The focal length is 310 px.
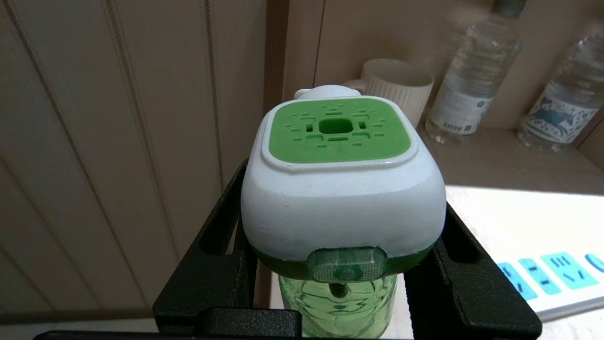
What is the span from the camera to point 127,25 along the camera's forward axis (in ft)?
1.31

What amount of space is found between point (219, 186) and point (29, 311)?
67.9cm

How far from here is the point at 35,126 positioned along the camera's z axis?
472 mm

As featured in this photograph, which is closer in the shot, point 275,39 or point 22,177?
point 275,39

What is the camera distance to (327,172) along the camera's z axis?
78 millimetres

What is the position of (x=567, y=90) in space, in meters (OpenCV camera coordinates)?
(0.355, -0.110, 0.407)

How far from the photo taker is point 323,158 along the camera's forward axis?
0.08m

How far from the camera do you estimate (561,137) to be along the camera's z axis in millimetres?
435

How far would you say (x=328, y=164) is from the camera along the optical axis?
0.256 feet

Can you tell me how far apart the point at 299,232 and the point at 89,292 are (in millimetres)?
922

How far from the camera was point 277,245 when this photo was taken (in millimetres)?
80

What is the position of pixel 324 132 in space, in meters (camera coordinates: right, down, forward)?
(0.008, -0.013, 0.097)

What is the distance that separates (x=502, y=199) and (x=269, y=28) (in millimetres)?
323

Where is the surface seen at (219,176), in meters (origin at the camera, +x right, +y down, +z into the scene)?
(-0.150, 0.005, 0.579)

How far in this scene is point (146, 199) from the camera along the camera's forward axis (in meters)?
0.59

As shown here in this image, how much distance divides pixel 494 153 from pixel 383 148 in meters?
0.45

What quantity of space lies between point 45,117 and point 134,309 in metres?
0.62

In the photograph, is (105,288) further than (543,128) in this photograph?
Yes

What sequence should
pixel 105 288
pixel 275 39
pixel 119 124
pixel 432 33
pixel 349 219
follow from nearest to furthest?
1. pixel 349 219
2. pixel 275 39
3. pixel 432 33
4. pixel 119 124
5. pixel 105 288

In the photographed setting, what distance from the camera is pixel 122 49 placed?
41.6 centimetres

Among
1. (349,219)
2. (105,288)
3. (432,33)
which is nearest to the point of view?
(349,219)

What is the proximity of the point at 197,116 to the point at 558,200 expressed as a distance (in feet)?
1.68
